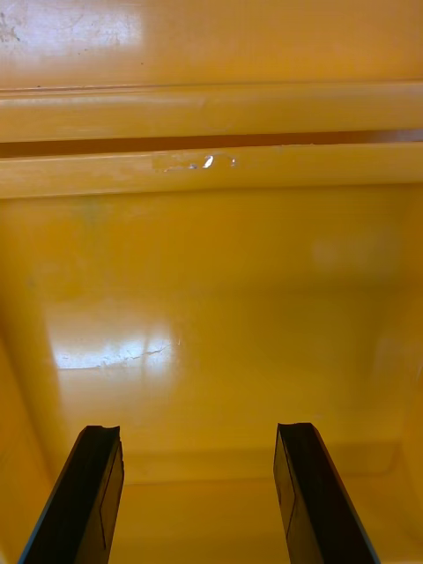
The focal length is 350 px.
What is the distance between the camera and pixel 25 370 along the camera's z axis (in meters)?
0.251

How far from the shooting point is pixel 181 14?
16.1cm

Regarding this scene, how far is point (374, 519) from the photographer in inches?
10.96

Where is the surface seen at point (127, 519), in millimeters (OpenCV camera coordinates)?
(-63, 206, 286)

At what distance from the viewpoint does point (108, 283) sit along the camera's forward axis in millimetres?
221

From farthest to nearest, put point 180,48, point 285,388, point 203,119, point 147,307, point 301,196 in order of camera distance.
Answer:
point 285,388 > point 147,307 > point 301,196 > point 180,48 > point 203,119

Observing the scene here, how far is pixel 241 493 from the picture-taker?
29.7 centimetres

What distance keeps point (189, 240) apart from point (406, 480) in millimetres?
272

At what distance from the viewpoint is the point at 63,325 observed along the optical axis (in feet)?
0.769

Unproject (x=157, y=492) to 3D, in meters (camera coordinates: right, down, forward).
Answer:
(-0.040, 0.192, 0.302)

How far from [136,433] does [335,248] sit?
0.209m

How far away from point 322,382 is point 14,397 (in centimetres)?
22.9

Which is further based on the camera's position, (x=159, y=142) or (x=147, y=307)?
(x=147, y=307)

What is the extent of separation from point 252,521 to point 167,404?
12.3cm

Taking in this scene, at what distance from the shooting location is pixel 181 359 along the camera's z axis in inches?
9.75

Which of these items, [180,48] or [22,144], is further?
[180,48]

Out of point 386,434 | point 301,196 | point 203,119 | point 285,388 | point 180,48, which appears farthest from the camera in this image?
point 386,434

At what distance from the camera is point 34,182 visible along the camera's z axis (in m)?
0.131

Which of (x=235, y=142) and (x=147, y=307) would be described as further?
(x=147, y=307)

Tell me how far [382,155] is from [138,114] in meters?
0.090

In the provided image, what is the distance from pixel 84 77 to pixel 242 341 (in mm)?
183

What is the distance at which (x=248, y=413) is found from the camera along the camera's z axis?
272 millimetres

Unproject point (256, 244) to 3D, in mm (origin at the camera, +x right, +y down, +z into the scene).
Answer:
(33, -18, 211)
